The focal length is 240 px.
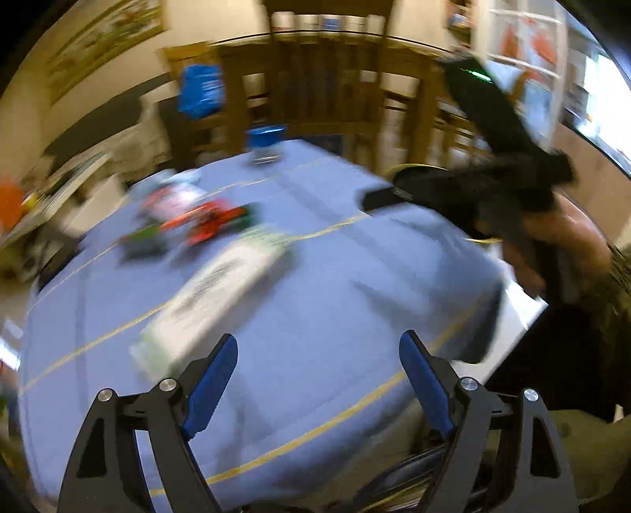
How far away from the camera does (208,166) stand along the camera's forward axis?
0.378m

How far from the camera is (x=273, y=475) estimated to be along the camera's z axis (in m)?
0.108

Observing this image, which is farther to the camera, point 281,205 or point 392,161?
point 392,161

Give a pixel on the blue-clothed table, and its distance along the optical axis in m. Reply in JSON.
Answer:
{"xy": [323, 300], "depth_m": 0.190}

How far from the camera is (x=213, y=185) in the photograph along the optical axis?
0.327 meters

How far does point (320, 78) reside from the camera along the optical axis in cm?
58.4

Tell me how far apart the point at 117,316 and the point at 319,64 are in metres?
0.810

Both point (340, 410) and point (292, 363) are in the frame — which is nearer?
point (340, 410)

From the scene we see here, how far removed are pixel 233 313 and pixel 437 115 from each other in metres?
0.995

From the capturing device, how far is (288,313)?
184 mm

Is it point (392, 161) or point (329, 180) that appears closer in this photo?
point (329, 180)

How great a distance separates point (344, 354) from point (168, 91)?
2214 mm

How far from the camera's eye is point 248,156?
399 millimetres

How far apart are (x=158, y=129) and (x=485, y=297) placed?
175.0cm

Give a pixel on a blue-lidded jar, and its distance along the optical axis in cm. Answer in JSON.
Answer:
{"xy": [266, 144], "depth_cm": 35.1}

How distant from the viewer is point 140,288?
0.674 ft

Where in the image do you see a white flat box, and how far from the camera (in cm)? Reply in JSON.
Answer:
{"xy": [213, 292], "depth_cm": 16.6}

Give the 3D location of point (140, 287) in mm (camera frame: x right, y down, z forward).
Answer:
(-185, 16, 206)

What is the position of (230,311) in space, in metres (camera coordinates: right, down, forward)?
(-0.061, 0.027, 0.163)

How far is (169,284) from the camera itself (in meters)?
0.208
